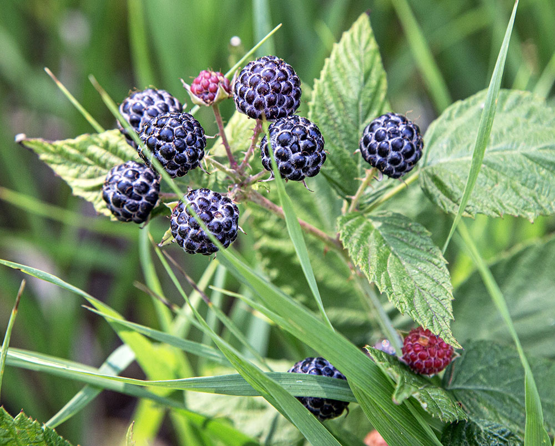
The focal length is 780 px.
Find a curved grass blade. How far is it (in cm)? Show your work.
Pixel: (296, 233)
Edge pixels: (265, 128), (331, 330)
Apparent size = √((331 − 265)² + (330 − 128)²) = 213 px
Physical size ≈ 3.9 cm
Distance = focal length × physical size / apparent size = 780 × 3.9 / 213 = 14.3 cm
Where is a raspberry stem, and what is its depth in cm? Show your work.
Pixel: (303, 224)
Edge pixels: (247, 193), (343, 248)
Apparent size = √((343 − 247)² + (248 − 193)²) = 111 px
Physical size ≈ 2.4 cm
Distance = focal length × physical size / apparent size = 780 × 2.4 / 111 = 16.9 cm
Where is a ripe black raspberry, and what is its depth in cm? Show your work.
Pixel: (267, 89)
Edge pixels: (233, 92), (300, 86)
Apparent size = √((300 − 233)² + (92 − 86)²) = 67 px
Physical size ≈ 1.3 cm
Distance = focal length × physical size / apparent size = 780 × 1.3 / 67 = 15.1 cm
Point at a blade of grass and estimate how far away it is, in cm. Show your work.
Pixel: (180, 384)
Edge pixels: (8, 362), (352, 395)
Apparent size = √((352 − 8)² + (395 − 362)²) = 346 px
Physical size ≈ 6.8 cm
Distance = focal length × physical size / apparent size = 780 × 6.8 / 346 = 15.3 cm
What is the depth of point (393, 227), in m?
0.163
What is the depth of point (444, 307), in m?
0.148
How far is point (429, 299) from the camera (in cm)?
14.9
